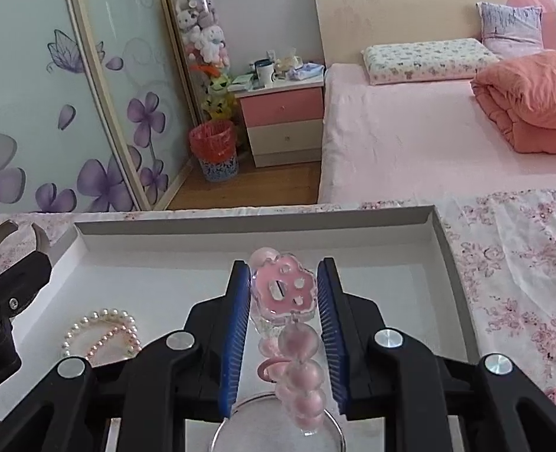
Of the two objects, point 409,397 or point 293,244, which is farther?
point 293,244

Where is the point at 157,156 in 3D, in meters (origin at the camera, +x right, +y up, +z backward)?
(-0.638, 0.356, -1.834)

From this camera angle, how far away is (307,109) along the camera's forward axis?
5.878 feet

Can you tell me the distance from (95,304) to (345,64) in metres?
1.922

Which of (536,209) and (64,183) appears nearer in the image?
(536,209)

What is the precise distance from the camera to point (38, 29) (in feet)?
3.227

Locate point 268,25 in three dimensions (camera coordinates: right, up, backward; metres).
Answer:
(-0.057, 1.154, -1.880)

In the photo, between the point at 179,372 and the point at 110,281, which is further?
the point at 110,281

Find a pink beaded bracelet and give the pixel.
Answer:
(285, 298)

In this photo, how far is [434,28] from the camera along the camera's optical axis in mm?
1660

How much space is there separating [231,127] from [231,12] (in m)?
0.707

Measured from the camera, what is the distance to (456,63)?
4.530 ft

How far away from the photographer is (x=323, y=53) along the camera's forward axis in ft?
6.343

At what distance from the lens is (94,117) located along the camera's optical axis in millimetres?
1356

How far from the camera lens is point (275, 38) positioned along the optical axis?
6.300 ft

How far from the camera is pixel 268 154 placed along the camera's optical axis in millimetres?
1987

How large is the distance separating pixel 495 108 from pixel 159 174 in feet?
5.252

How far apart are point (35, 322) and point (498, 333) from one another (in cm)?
35.1
